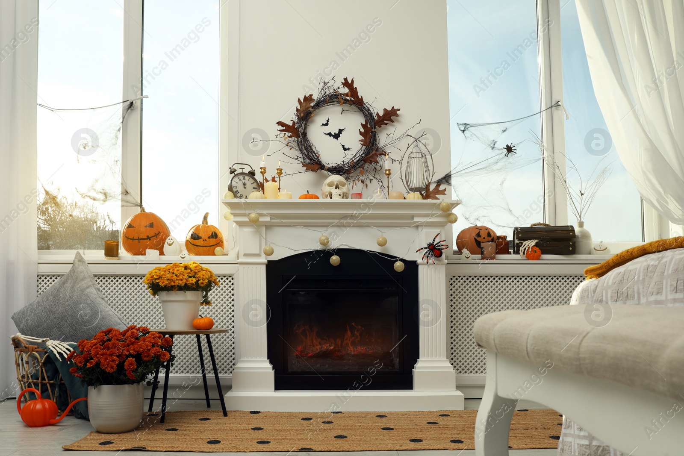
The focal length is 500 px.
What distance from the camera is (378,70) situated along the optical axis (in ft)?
11.2

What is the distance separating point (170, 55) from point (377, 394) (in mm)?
2678

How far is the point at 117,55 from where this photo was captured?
11.6 ft

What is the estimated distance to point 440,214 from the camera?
2883mm

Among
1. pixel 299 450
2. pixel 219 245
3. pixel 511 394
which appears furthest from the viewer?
pixel 219 245

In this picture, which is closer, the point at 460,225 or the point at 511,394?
the point at 511,394

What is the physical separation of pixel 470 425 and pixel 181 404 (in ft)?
5.31

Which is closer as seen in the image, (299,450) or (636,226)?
(299,450)

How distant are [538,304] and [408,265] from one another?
0.91m

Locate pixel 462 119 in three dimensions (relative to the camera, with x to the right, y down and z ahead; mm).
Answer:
(866, -779, 3607)

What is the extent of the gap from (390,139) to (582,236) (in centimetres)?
141

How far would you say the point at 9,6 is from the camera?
10.1 feet

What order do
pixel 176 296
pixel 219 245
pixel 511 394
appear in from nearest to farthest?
pixel 511 394 < pixel 176 296 < pixel 219 245

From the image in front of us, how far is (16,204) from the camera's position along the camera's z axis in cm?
301

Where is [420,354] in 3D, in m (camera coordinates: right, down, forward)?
(0.44, 0.71, 2.83)

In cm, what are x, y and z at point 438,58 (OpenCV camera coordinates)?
(65, -114, 340)

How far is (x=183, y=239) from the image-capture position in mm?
3482

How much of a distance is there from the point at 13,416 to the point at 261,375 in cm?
126

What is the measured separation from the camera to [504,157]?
3.60 metres

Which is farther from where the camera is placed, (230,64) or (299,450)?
(230,64)

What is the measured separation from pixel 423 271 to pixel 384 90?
1.29m

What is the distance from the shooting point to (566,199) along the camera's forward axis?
3.56 m

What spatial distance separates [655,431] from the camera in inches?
20.2
